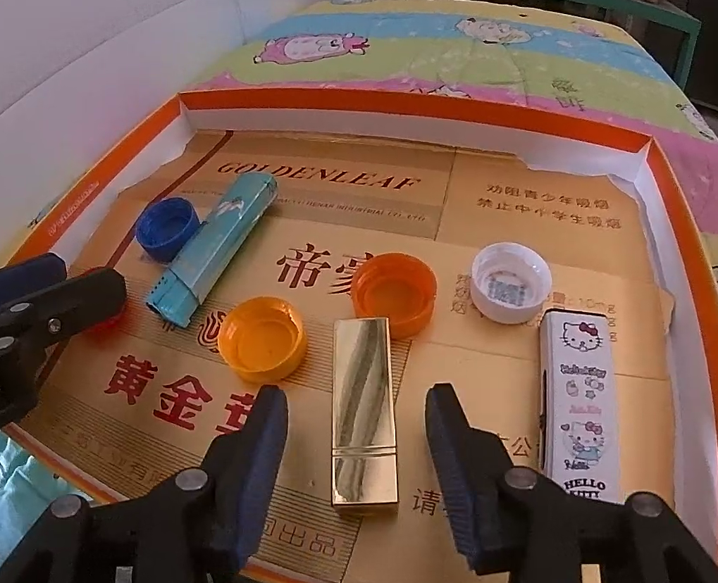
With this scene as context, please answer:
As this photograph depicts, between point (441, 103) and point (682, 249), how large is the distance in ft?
0.481

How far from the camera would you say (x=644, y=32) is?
1567mm

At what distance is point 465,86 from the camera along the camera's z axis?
30.3 centimetres

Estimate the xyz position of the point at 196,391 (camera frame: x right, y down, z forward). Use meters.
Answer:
(-0.059, 0.037, 0.148)

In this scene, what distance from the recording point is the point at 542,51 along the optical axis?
1.210 ft

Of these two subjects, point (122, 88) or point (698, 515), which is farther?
point (122, 88)

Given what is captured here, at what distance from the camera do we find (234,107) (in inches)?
10.09

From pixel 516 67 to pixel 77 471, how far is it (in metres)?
0.412

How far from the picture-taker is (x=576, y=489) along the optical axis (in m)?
0.105

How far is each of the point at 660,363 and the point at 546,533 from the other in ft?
0.373

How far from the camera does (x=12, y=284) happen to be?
144 millimetres

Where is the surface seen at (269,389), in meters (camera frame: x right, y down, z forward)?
(-0.025, 0.028, 0.118)

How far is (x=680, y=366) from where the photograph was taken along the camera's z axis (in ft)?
0.436

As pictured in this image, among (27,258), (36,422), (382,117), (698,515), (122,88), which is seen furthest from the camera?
(122,88)

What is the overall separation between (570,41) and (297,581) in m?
0.548

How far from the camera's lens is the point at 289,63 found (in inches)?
14.34

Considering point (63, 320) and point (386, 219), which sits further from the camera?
point (386, 219)

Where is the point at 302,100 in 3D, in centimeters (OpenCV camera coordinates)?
(-3.4, -11.5, 24.2)

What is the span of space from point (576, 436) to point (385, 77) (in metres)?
0.303

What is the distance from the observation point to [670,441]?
118 mm

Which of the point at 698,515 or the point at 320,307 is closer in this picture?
the point at 698,515

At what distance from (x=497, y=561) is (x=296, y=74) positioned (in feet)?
1.230

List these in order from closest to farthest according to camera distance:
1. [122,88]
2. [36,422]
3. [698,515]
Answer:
[698,515], [36,422], [122,88]
